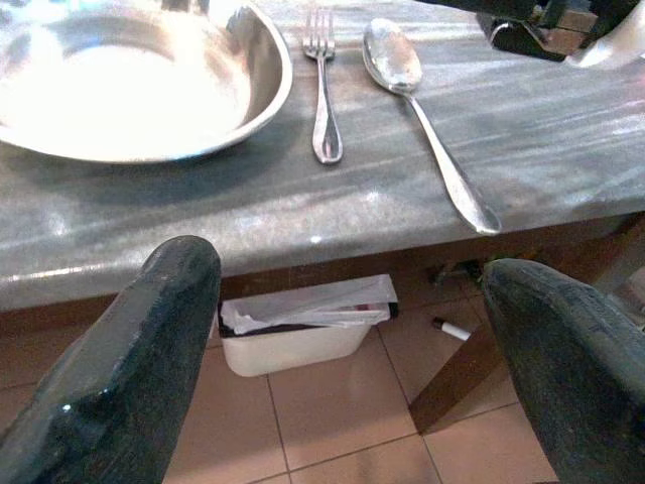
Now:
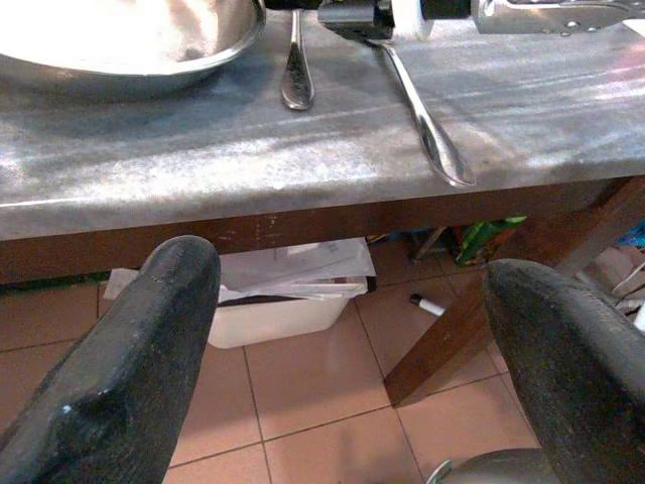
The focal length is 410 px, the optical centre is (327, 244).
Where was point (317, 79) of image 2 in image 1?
[345, 131]
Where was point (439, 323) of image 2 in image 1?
[465, 347]
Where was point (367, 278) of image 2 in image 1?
[389, 305]
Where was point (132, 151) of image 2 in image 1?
[182, 213]
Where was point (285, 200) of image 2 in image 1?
[322, 252]
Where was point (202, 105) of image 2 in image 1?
[241, 164]
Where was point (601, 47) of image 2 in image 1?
[614, 81]
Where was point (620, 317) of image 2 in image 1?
on the gripper
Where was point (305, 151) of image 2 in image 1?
[339, 205]
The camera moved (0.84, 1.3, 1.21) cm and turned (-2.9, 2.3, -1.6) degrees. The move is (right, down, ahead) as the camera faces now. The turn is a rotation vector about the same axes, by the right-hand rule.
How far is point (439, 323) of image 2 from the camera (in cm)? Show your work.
Match in image 1: (465, 347)
Lens distortion: small
With the camera's turn undone = (465, 347) rotated by (2.9, -2.3, 1.6) degrees = (443, 328)
Parallax in y = 328 − 323 = 5 px, too small to triangulate
Estimated depth ≈ 64.9 cm
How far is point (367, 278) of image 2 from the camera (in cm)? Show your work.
Match in image 1: (389, 305)
Lens distortion: small
With the camera's turn undone = (389, 305) rotated by (2.9, -2.3, 1.6) degrees = (371, 285)
Parallax in y = 285 − 278 = 7 px, too small to triangulate
Estimated depth ≈ 78.8 cm
